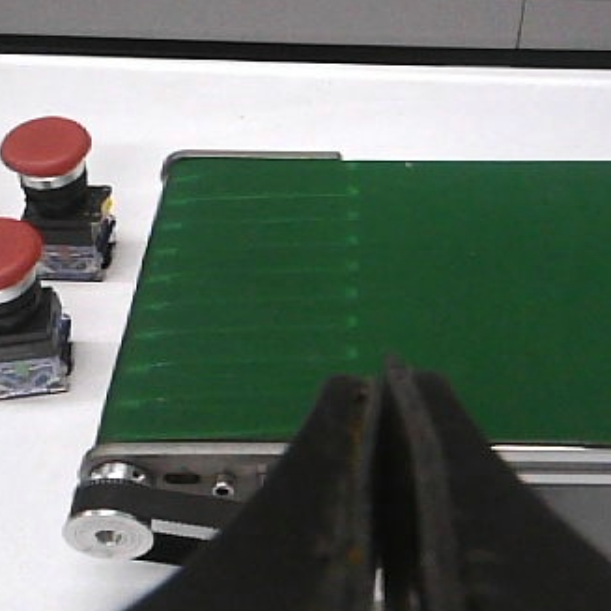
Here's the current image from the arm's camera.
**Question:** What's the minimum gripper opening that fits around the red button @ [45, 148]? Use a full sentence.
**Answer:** The real-world width of the red button @ [45, 148] is close to 1.5 inches.

